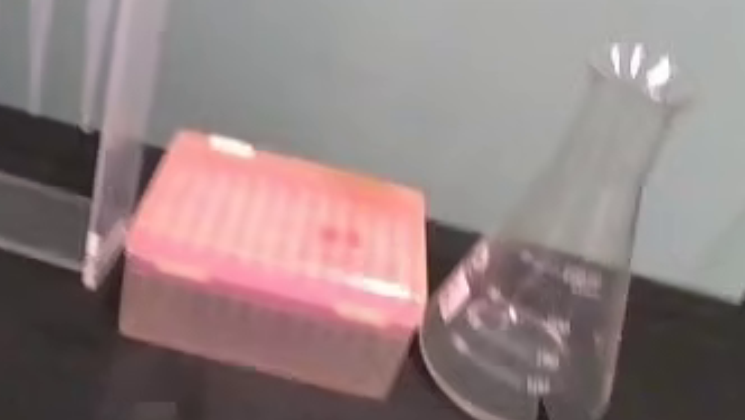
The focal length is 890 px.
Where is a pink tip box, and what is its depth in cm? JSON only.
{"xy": [274, 263], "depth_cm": 33.1}
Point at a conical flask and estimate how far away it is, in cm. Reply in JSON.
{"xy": [550, 288], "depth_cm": 33.2}
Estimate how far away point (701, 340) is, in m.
0.446
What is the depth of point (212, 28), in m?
0.777
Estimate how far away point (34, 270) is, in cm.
37.5
